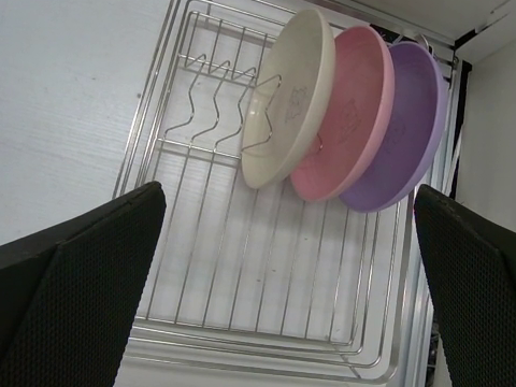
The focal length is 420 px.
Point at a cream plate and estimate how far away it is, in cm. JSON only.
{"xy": [289, 101], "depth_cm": 47.2}
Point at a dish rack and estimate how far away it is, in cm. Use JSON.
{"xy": [272, 289], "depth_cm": 51.3}
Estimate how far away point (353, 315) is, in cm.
53.6
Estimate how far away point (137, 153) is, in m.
0.499
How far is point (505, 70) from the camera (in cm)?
63.4
